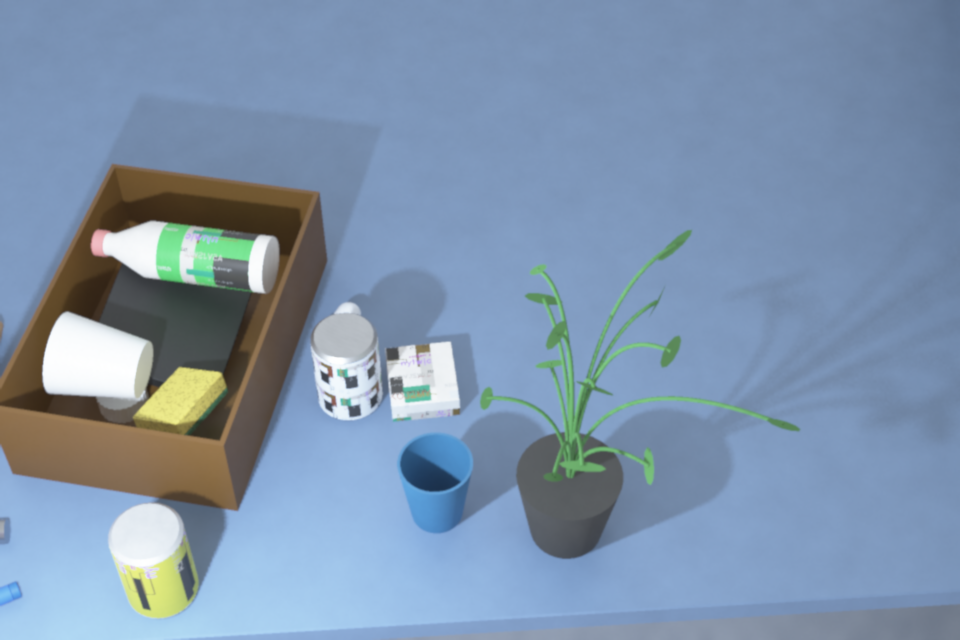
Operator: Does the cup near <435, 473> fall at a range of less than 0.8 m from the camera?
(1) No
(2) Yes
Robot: 1
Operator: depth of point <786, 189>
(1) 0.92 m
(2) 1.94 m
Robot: 2
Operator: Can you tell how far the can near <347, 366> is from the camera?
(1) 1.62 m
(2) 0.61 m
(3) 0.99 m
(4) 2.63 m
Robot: 1
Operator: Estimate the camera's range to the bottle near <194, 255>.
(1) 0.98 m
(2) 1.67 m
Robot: 2
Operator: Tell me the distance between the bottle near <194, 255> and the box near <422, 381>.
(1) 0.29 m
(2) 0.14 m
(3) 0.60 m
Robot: 1
